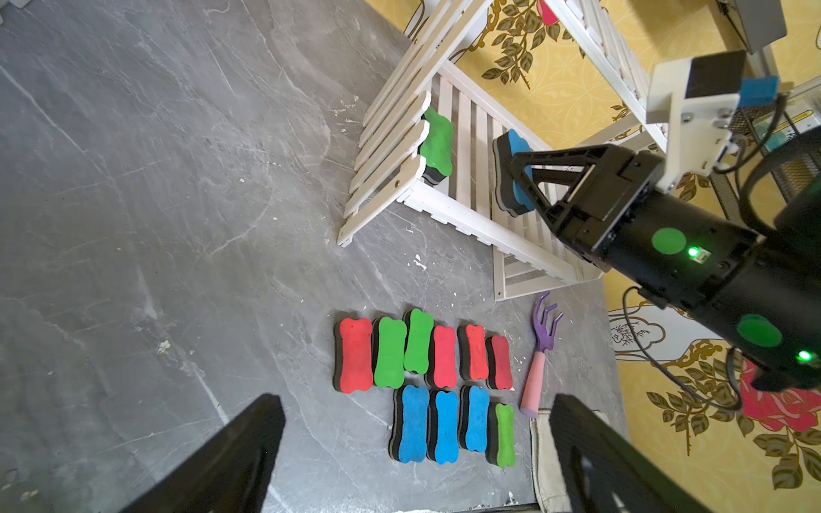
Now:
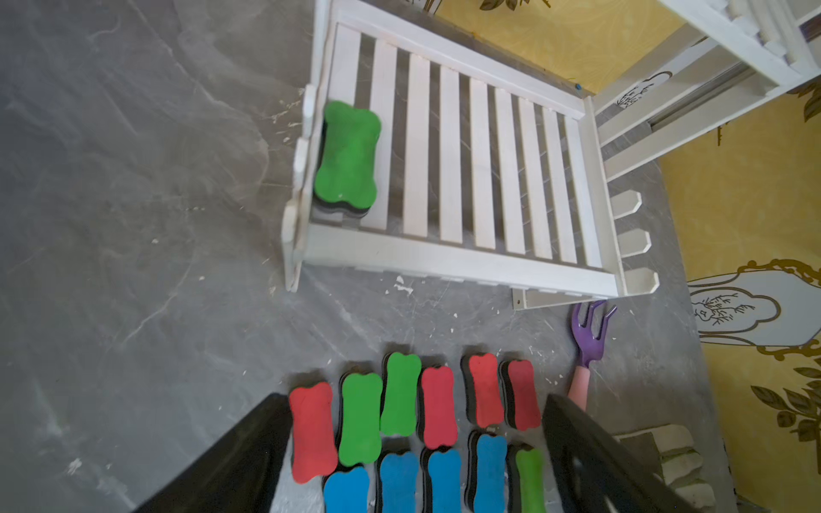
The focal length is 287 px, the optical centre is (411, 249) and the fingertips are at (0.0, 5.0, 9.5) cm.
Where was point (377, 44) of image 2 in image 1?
[441, 79]
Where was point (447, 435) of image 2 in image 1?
[450, 380]
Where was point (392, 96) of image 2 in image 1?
[450, 115]
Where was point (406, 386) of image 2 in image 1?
[422, 335]
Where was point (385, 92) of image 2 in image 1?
[446, 111]
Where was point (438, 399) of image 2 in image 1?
[445, 351]
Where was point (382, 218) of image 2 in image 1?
[445, 189]
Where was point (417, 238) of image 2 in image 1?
[467, 207]
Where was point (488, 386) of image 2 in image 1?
[479, 349]
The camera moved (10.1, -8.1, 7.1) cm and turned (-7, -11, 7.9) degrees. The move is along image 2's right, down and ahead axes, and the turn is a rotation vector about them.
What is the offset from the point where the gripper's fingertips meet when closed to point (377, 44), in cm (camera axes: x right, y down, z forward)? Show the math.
Same point in image 1: (441, 79)
Lens distortion: small
Without the rotation = (441, 79) rotated by (7, 11, -7.9) degrees = (474, 14)
Disparity in x = 474 − 377 = 97 px
Pixels from centre = 474 − 411 = 63 px
Depth = (focal length × move right − pixels from centre × move ahead) / disparity = (287 × 10.1 − 63 × 7.1) / 97 = (2898.7 − 447.3) / 97 = 2451.4 / 97 = 25.3 cm
Right of the camera ≈ -3.1 cm
Down from the camera ≈ -17.0 cm
From the fingertips = (right, down, depth) − fingertips = (-3.1, -17.0, 25.3) − (0.0, 5.0, 9.5) = (-3.1, -22.0, 15.8) cm
Is that point where the fingertips would close? no
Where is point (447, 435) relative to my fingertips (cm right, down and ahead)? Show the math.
Same point in image 1: (450, 380)
Lens distortion: small
Without the rotation = (450, 380) rotated by (7, 11, -7.9) degrees = (521, 335)
Disparity in y = 335 − 435 = -100 px
Pixels from centre = 335 − 249 = 86 px
Depth = (focal length × move down − pixels from centre × move ahead) / disparity = (287 × (-8.1) − 86 × 7.1) / (-100) = (-2324.7 − 610.6) / (-100) = -2935.3 / (-100) = 29.4 cm
Right of the camera ≈ 3.7 cm
Down from the camera ≈ 18.0 cm
From the fingertips = (right, down, depth) − fingertips = (3.7, 18.0, 29.4) − (0.0, 5.0, 9.5) = (3.7, 13.0, 19.9) cm
Is that point where the fingertips would close? no
